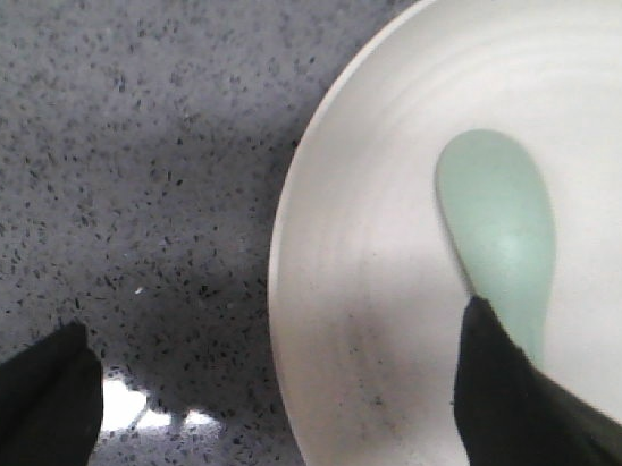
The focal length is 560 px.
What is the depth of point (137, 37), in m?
0.20
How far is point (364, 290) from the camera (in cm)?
19.3
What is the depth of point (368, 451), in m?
0.18
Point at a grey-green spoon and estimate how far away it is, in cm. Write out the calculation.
Pixel: (492, 189)
Edges: (468, 132), (543, 332)
Size in the image = sqrt((543 - 468)^2 + (332 - 132)^2) = 214 px
Real size ≈ 7.3 cm
Depth = focal length * real size / size in the image = 560 * 7.3 / 214 = 19.1 cm
